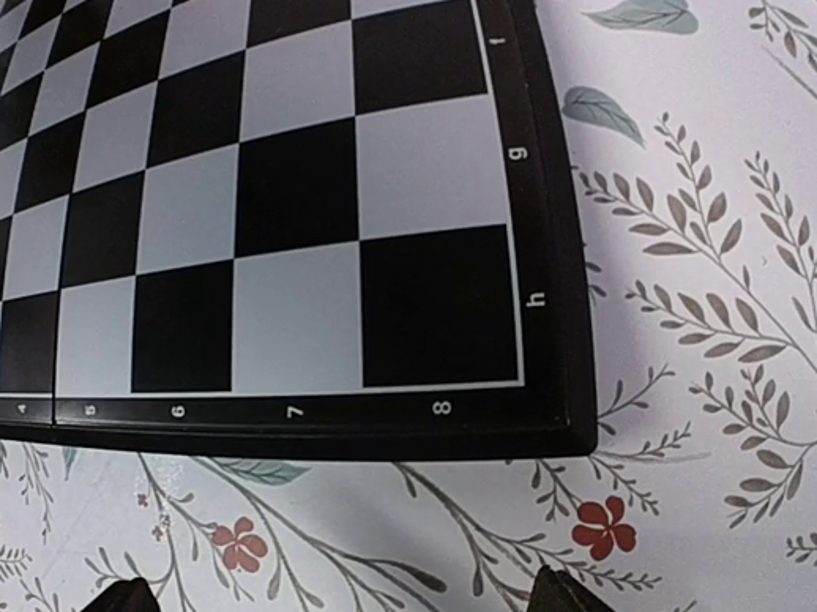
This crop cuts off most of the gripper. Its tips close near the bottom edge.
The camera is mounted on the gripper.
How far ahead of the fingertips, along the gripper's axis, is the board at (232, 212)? 6.7 centimetres.
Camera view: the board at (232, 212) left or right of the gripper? Left.
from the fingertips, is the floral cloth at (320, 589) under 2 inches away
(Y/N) Y.
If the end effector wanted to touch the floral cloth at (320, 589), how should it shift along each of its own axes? Left: 0.4 centimetres, then down: 2.2 centimetres, then forward: 2.2 centimetres.
